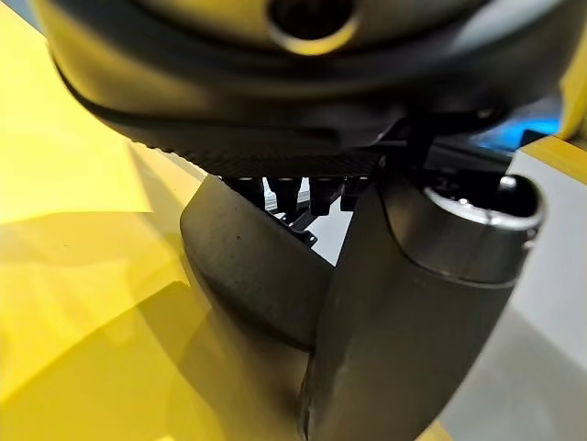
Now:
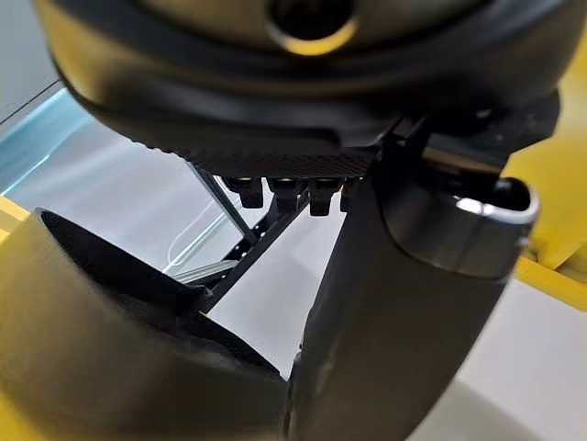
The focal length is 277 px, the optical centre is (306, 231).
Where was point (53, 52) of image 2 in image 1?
on the gripper
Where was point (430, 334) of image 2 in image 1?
on the gripper
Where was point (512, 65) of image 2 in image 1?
on the gripper
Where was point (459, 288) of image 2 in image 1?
on the gripper
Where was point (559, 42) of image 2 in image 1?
on the gripper
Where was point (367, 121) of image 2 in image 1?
on the gripper
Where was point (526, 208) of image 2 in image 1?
on the gripper
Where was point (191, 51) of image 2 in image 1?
on the gripper
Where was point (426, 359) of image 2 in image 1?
on the gripper
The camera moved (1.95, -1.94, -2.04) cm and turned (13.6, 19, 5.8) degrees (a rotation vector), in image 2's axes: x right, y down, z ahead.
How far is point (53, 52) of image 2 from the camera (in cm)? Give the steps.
In image 1: it moves with the camera, so can't triangulate
Depth by eye ≈ 5.4 cm
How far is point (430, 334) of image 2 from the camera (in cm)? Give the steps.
In image 1: it moves with the camera, so can't triangulate
Depth by eye ≈ 6.2 cm
